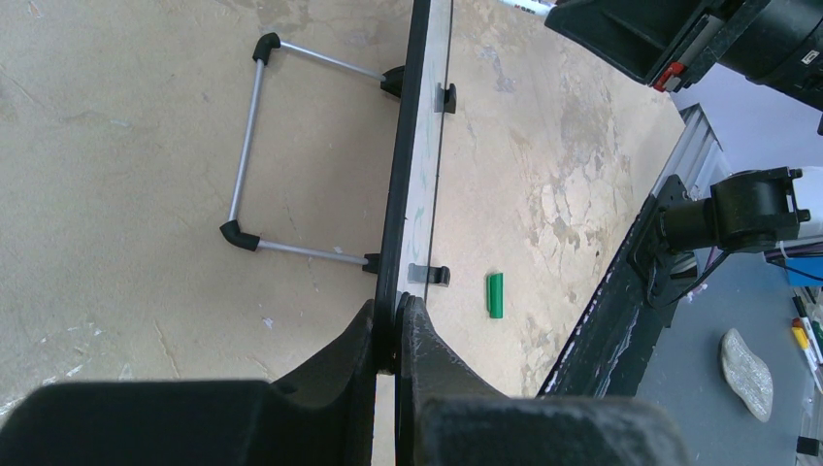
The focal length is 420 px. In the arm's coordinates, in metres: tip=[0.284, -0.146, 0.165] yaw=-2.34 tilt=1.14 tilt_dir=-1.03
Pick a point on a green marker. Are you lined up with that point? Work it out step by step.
Green marker: pixel (495, 279)
Going straight down, the gripper lands at: (287, 322)
Offset right in the picture: about 0.185 m
Offset up in the picture: about 0.044 m
Picture right, in the arm's axes = (cos(yaw), sin(yaw)) = (cos(-2.34), sin(-2.34)) = (-0.696, -0.718)
Picture up, in the arm's axes = (-sin(yaw), cos(yaw)) = (0.718, -0.696)
Move = offset right * picture right + offset up * picture up = 0.185 * (-0.696, -0.718) + 0.044 * (0.718, -0.696) = (-0.097, -0.163) m
New position = tip + move = (0.284, -0.146) + (-0.097, -0.163) = (0.187, -0.309) m
Length of the move = sqrt((-0.097)^2 + (-0.163)^2) = 0.190 m
Lined up (within 0.02 m)? 0.190 >= 0.02, so no
